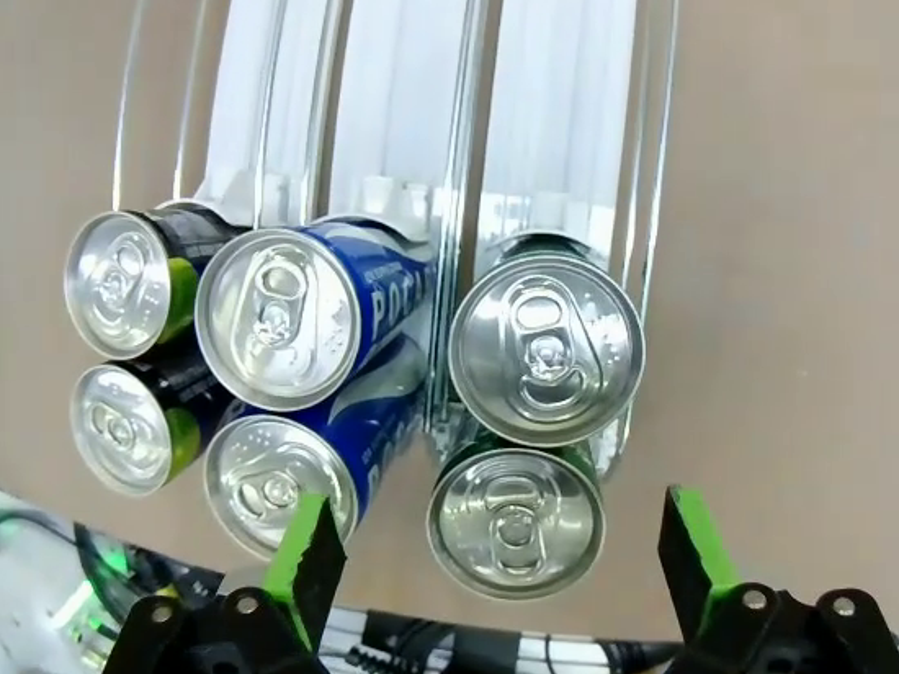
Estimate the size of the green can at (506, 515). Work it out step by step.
Real span ~ 5.0 cm
Opposite edges: (429, 503), (603, 531)
Span in the image = sqrt((603 - 429)**2 + (531 - 503)**2) = 176 px
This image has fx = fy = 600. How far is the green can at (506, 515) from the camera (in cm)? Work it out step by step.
Distance = focal length * real span / span in the image = 600 * 5.0 / 176 = 17.0 cm
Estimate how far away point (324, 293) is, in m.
0.155
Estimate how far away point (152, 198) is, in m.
0.294
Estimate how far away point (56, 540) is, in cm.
47.9
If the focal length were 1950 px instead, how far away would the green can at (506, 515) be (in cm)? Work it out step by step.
Distance = focal length * real span / span in the image = 1950 * 5.0 / 176 = 55.4 cm
